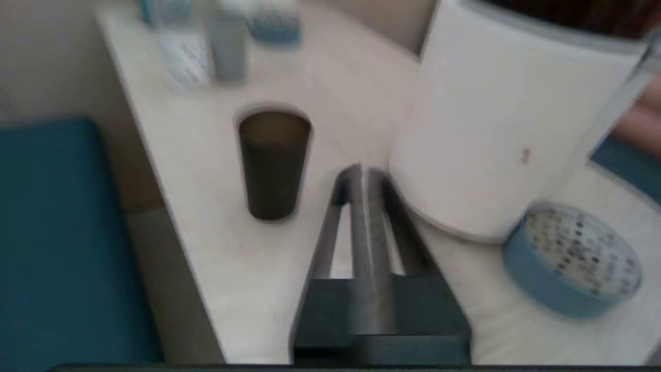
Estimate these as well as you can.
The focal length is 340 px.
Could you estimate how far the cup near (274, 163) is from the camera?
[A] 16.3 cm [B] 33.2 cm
B
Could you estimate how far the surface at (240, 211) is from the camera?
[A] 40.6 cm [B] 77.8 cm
A
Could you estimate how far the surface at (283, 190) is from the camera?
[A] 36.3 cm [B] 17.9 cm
A
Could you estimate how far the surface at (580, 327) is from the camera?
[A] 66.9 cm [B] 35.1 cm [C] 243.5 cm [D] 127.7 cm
B
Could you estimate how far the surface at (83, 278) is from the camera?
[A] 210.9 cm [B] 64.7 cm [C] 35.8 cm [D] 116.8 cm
B
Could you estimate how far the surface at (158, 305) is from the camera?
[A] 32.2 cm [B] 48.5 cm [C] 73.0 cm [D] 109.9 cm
D
